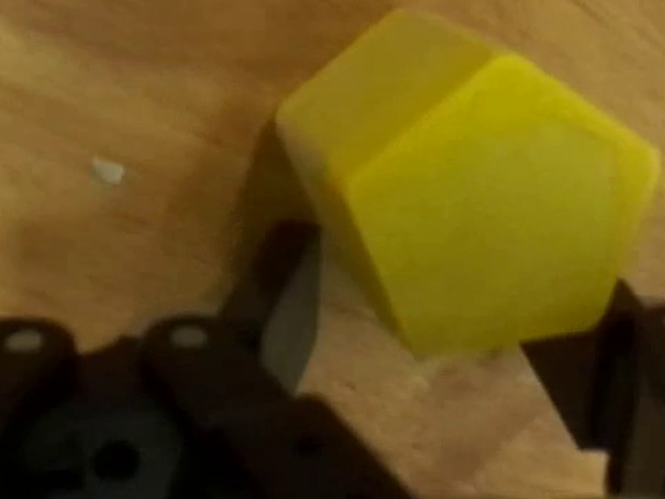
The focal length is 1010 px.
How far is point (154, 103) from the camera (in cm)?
16.1
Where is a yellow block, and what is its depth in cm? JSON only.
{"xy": [492, 209], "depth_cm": 12.6}
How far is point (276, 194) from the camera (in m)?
0.169
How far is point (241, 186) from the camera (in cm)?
16.8
